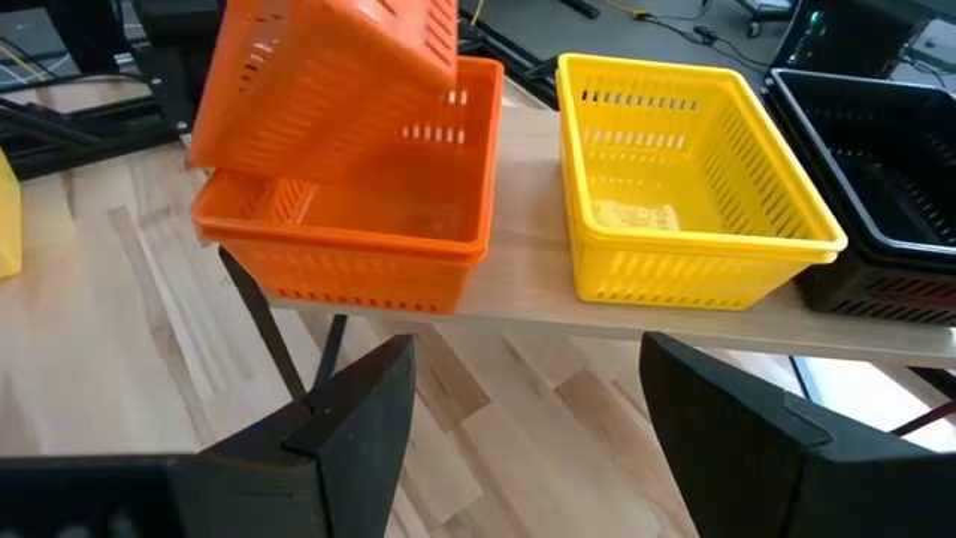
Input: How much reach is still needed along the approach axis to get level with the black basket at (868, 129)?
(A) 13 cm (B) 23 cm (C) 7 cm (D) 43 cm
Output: B
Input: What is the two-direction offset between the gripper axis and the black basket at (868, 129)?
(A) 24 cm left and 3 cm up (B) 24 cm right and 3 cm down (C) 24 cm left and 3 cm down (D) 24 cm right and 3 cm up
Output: D
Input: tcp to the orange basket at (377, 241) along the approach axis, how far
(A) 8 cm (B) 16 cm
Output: A
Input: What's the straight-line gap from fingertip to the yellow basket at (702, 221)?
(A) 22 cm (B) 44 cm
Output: A
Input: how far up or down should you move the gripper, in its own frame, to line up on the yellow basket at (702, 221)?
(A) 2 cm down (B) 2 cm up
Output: A
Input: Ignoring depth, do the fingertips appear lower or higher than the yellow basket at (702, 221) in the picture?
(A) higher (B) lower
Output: B
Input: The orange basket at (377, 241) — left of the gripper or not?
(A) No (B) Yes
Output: B
